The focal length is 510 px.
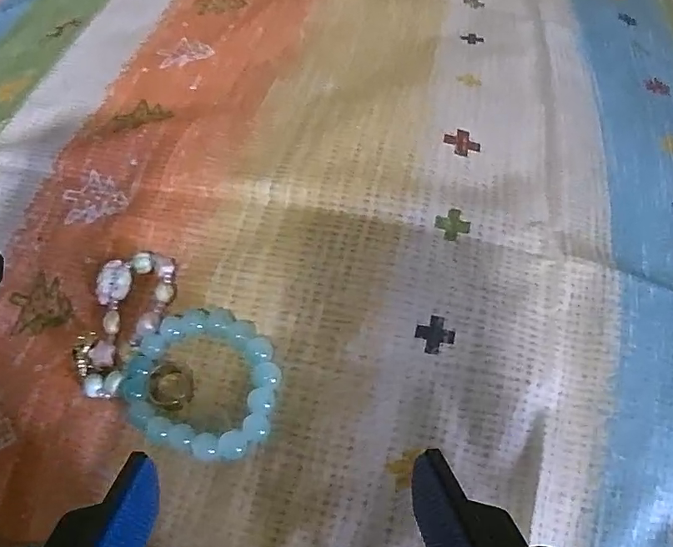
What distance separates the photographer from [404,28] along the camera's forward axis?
1.084 ft

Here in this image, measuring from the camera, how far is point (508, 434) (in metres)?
0.19

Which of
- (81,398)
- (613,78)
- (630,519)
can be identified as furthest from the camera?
(613,78)

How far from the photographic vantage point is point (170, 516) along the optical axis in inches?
6.94

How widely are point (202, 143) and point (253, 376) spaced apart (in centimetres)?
14.4

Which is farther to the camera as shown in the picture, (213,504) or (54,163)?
(54,163)

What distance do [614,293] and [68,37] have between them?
16.88 inches

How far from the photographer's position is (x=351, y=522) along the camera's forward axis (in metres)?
0.17

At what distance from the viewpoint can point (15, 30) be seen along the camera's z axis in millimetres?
383

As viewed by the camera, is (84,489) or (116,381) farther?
(116,381)

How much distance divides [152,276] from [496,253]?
162 millimetres

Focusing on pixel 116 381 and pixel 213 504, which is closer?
pixel 213 504

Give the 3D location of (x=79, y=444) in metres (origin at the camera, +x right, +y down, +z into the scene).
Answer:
(-0.110, 0.071, 0.191)

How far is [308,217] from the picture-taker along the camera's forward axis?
0.24 m

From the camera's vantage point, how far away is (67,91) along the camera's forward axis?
313 millimetres

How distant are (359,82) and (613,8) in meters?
0.28

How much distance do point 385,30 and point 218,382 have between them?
0.26 meters

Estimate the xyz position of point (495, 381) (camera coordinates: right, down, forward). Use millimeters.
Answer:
(65, 42, 198)

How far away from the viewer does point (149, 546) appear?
170 mm

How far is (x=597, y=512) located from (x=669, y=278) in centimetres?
12.6

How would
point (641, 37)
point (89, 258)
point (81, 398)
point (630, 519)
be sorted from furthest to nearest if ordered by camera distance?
point (641, 37) > point (89, 258) > point (81, 398) > point (630, 519)

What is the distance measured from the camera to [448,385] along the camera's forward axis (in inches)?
7.85

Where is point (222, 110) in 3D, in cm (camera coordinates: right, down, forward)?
(-6.6, -9.9, 29.0)
